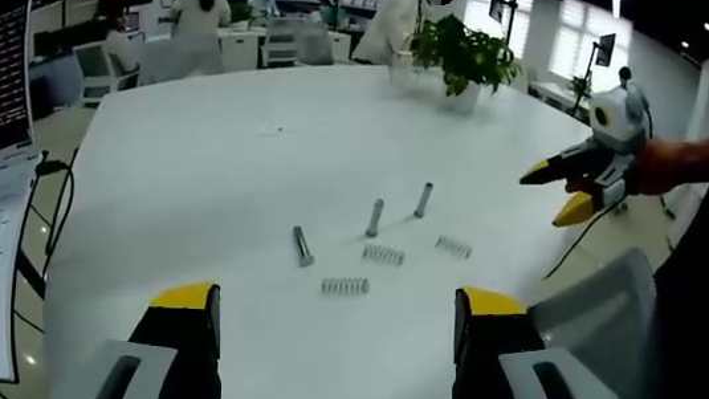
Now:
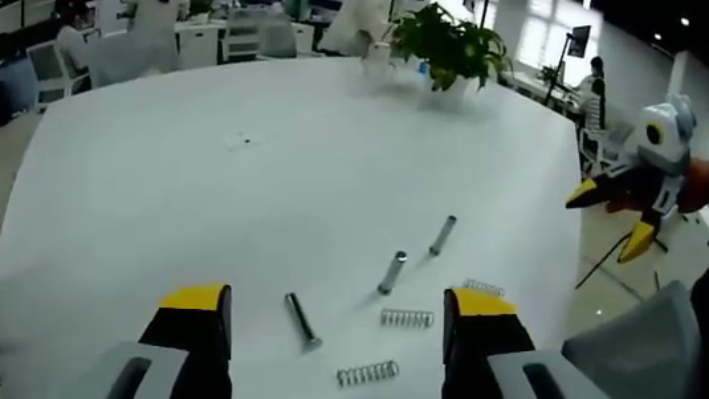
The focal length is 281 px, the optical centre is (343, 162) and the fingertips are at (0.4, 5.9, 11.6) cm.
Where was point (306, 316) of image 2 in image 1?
[306, 243]
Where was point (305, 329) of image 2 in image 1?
[303, 250]
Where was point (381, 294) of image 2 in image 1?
[367, 237]
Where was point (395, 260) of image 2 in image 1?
[375, 205]
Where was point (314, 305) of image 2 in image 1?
[312, 236]
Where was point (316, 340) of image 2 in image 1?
[309, 257]
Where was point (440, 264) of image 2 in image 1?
[420, 223]
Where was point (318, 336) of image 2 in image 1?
[312, 255]
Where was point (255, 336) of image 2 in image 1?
[263, 258]
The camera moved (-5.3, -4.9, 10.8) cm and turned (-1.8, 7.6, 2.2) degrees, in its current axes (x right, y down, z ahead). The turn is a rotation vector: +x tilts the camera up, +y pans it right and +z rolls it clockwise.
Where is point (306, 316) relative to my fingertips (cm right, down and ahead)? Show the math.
Same point in image 1: (306, 243)
Lens distortion: too large to triangulate
Estimated depth ≈ 23.5 cm
Right of the camera ≈ -3.4 cm
Down from the camera ≈ 14.5 cm
Offset = (right, down, depth) - fingertips = (-3.4, 14.5, 23.5) - (0.4, 5.9, 11.6) = (-3.8, 8.6, 11.9) cm
Would closing now pinch that exact spot? no
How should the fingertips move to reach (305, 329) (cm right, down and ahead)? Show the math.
Same point in image 1: (303, 250)
Lens distortion: too large to triangulate
Estimated depth ≈ 21.4 cm
Right of the camera ≈ -3.3 cm
Down from the camera ≈ 14.6 cm
Offset = (right, down, depth) - fingertips = (-3.3, 14.6, 21.4) - (0.4, 5.9, 11.6) = (-3.7, 8.7, 9.8) cm
Would closing now pinch that exact spot? no
